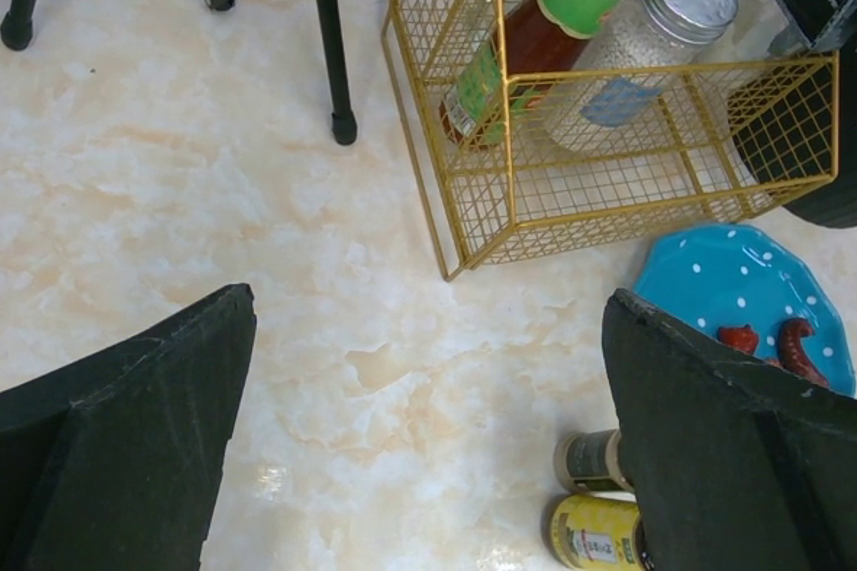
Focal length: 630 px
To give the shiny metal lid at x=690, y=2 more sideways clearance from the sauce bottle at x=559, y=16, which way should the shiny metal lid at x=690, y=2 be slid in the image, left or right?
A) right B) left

A

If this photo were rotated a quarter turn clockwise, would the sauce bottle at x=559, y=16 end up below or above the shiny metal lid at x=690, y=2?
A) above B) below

A

